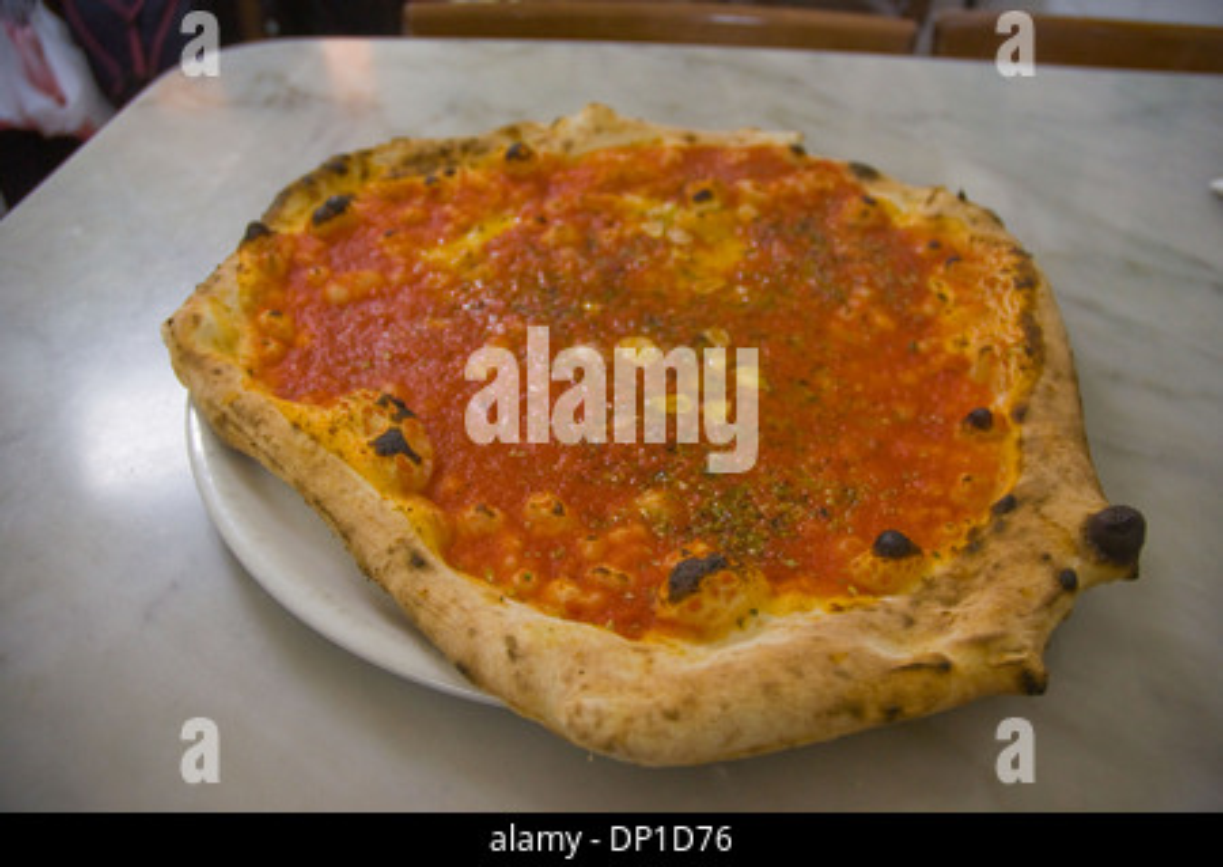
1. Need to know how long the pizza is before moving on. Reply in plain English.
I make the pizza about 13.9 inches.
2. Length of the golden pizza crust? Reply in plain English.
Around 11.9 inches, longest side.
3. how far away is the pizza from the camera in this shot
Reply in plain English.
Estimated at 22.5 inches.
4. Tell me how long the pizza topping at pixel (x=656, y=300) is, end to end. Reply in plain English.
Looks like 11.8 inches.
